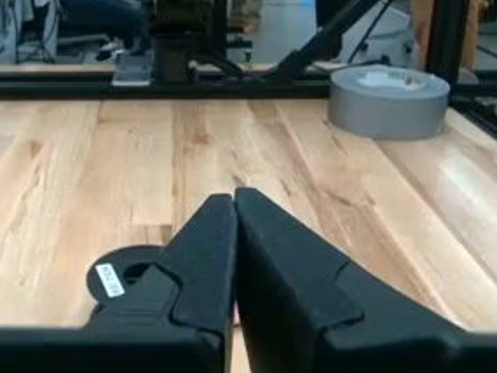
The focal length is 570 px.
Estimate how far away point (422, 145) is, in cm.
55.9
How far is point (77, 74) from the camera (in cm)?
73.0
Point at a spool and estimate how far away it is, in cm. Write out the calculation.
Pixel: (386, 105)
Endpoints: (331, 96), (445, 110)
Span in the image = √((445 − 331)² + (110 − 96)²) = 115 px
Actual span ≈ 11.9 cm
Depth = focal length × actual span / span in the image = 570 × 11.9 / 115 = 59.0 cm
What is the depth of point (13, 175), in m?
0.496
